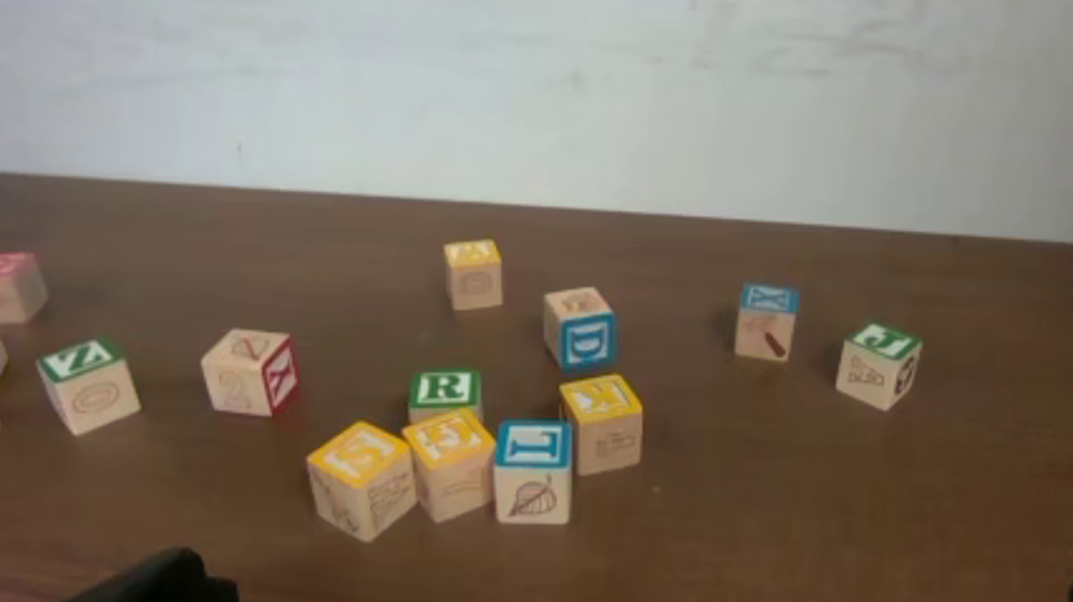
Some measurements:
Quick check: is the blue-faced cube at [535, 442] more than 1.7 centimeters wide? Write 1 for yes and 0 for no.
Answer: 1
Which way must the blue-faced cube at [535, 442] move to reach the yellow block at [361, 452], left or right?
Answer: left
